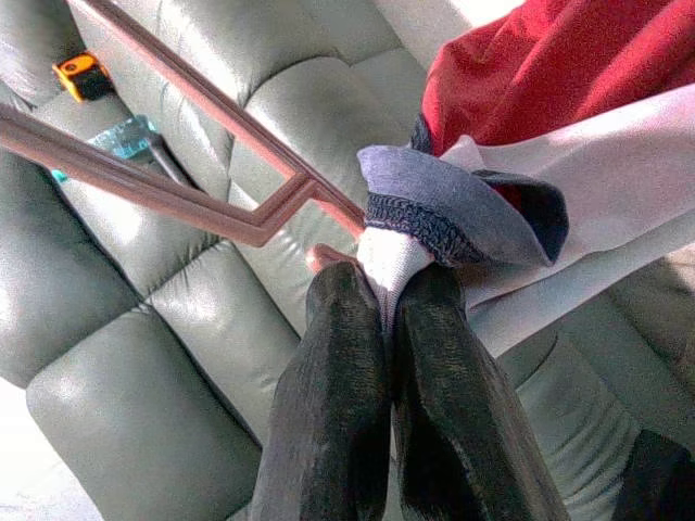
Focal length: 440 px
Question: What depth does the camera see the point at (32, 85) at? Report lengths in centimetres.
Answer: 106.7 cm

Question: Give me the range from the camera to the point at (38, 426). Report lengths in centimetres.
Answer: 100.6 cm

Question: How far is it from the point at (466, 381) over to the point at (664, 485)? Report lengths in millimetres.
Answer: 660 mm

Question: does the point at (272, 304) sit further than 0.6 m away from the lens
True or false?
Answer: true

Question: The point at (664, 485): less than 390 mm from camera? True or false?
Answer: false

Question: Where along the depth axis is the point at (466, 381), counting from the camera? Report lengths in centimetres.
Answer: 6.0 cm

